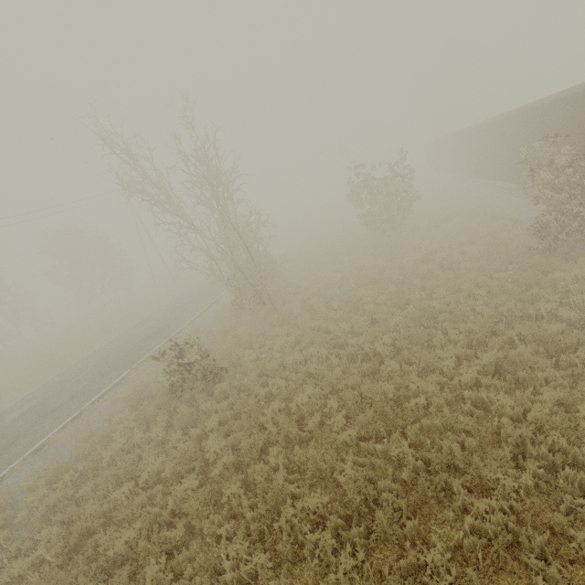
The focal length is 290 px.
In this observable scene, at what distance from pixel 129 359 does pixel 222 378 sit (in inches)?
313

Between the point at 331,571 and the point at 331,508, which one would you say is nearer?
the point at 331,571

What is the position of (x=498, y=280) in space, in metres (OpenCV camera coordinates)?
(7.80, -0.47, 11.06)

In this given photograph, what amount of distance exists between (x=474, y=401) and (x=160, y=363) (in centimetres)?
1333

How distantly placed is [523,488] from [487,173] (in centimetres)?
2253

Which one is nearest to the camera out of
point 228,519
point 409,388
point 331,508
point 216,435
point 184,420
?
point 331,508

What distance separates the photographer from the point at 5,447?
11.3 m

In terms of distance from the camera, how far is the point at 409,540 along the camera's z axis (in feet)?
15.2

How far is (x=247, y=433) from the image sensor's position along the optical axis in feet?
25.4

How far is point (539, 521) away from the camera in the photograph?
4.38 meters

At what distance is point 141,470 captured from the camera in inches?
311

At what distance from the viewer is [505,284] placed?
9.59 meters

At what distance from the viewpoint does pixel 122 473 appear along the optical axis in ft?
25.3

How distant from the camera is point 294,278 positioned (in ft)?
64.7

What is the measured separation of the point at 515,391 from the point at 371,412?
3238 millimetres

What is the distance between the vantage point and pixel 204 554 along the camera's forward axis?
5.52 m

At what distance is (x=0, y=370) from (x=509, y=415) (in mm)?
32759

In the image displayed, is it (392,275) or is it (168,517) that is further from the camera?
(392,275)

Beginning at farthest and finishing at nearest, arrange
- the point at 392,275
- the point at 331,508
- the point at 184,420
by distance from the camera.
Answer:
the point at 392,275, the point at 184,420, the point at 331,508

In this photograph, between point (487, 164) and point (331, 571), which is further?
point (487, 164)

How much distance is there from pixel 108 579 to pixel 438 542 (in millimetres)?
6293
